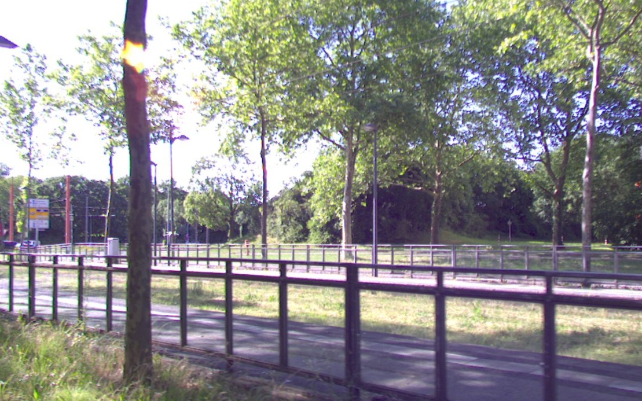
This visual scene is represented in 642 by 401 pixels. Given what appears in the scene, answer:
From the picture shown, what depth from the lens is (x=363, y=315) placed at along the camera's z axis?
10559mm

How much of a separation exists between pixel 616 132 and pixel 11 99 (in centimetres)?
3645

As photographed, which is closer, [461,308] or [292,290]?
[461,308]

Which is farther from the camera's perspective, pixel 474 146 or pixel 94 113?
pixel 474 146

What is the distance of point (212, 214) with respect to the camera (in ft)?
216

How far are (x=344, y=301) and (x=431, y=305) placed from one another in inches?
82.1

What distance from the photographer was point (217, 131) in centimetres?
3649

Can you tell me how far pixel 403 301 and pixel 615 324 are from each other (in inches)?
197

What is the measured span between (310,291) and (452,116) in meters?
27.6

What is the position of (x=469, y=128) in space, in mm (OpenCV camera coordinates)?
(10276, -4826, 39384)

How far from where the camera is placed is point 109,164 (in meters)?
30.2

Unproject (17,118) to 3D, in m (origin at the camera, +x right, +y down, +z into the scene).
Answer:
(-18.69, -4.91, 36.87)

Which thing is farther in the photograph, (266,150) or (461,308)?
(266,150)

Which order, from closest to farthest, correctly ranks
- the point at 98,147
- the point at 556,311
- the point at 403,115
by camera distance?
the point at 556,311 < the point at 98,147 < the point at 403,115

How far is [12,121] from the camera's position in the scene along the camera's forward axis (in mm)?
38403

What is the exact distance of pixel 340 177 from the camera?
42.9 meters

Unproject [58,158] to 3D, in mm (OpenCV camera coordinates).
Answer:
(-18412, -2836, 41896)

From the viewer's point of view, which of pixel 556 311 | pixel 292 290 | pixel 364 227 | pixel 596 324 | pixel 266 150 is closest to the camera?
pixel 596 324

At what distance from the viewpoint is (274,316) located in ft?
34.6

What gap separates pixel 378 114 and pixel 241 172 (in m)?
40.2

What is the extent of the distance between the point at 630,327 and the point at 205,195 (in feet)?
197

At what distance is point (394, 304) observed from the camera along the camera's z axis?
1203cm

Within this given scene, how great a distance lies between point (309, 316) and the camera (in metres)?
10.4
